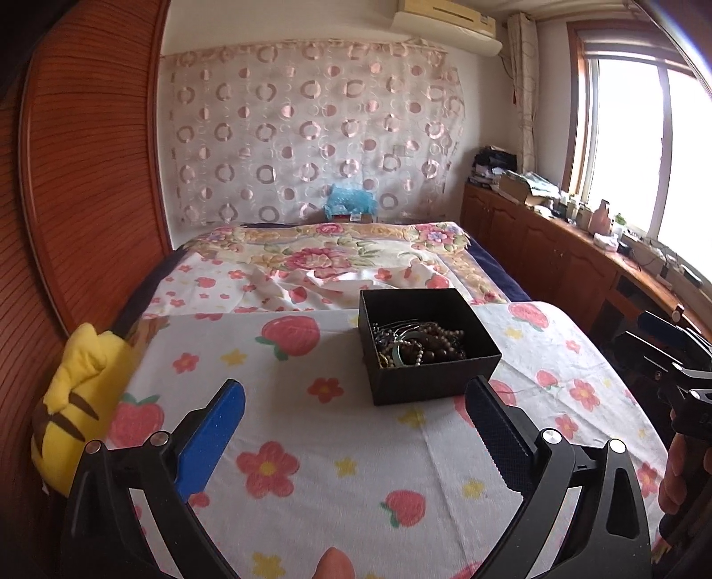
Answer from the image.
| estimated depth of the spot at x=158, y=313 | 60.6 centimeters |
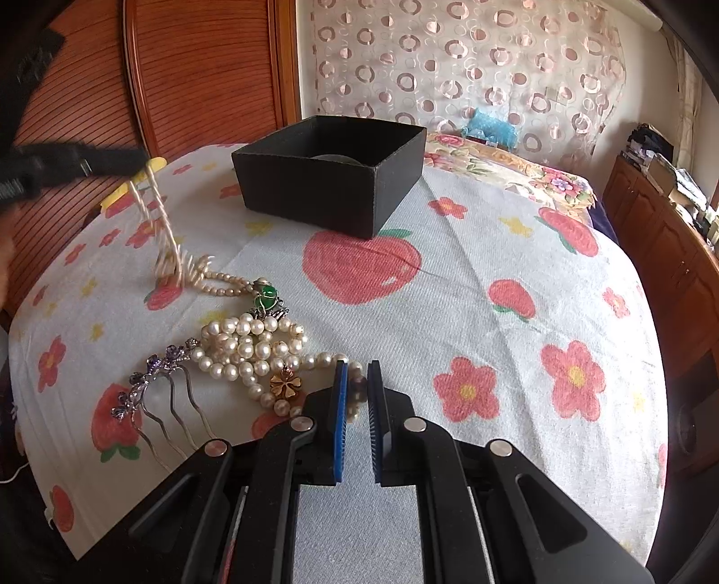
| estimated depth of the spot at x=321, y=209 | 19.2 centimeters |
